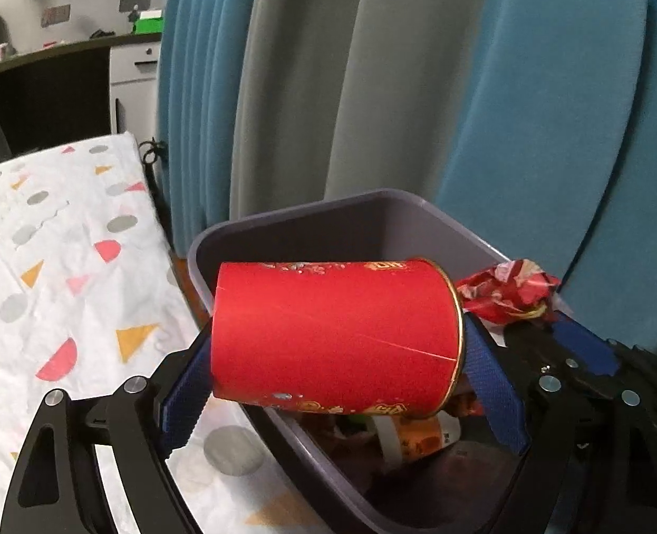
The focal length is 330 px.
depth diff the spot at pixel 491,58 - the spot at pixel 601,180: 3 cm
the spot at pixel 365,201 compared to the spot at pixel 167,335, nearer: the spot at pixel 167,335
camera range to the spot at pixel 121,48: 78 cm
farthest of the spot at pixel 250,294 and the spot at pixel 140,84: the spot at pixel 140,84
